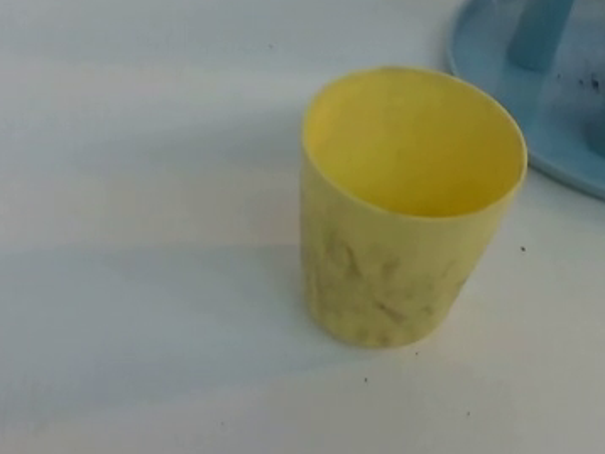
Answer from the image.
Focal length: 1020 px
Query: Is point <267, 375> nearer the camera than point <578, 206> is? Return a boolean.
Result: True
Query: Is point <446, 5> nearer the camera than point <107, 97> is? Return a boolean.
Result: False
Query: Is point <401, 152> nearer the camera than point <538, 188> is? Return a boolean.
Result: True
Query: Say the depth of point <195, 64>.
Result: It's roughly 518 millimetres from the lens.
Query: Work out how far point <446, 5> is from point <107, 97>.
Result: Looks like 208 millimetres.
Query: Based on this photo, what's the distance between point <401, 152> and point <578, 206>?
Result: Best guess: 114 millimetres.
